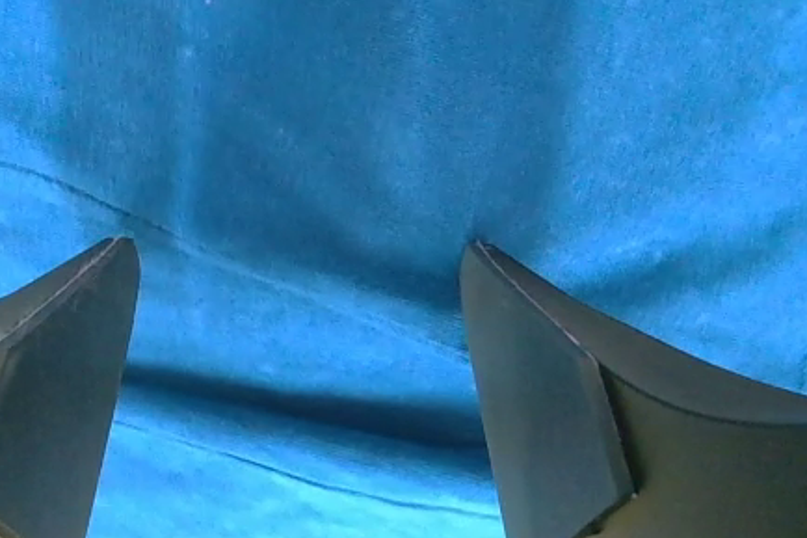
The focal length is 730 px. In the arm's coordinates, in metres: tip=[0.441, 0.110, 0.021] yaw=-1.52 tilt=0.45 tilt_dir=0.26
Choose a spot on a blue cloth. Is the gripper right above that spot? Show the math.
Blue cloth: at (302, 8)
Spot straight below the gripper: (297, 243)
Error right in the image: about 0.002 m
Error up in the image: about 0.050 m
Image right, in the arm's axes = (cos(yaw), sin(yaw)) = (cos(-1.52), sin(-1.52)) = (0.051, -0.999)
Image up, in the arm's axes = (-sin(yaw), cos(yaw)) = (0.999, 0.051)
Move = error right * image right + error up * image up = 0.002 * (0.051, -0.999) + 0.050 * (0.999, 0.051) = (0.050, 0.001) m
Target = tip + move = (0.441, 0.110) + (0.050, 0.001) = (0.491, 0.111) m
Length of the move = sqrt(0.050^2 + 0.001^2) = 0.050 m
Lined up (within 0.02 m)? 0.050 >= 0.02, so no
